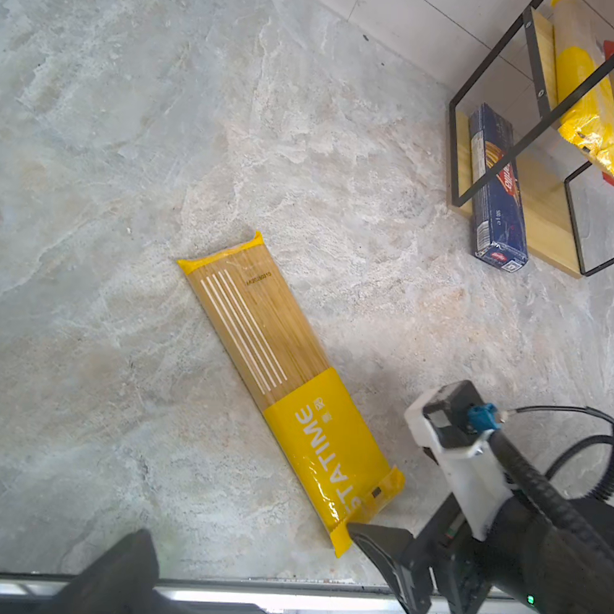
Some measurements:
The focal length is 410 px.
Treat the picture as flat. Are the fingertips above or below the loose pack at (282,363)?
below
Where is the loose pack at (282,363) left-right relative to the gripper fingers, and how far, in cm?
left 6.2 centimetres
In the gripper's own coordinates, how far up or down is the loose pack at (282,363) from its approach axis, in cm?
down 11.8 centimetres
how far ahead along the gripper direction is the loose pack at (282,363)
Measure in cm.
24.3 centimetres
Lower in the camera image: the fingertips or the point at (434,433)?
the fingertips
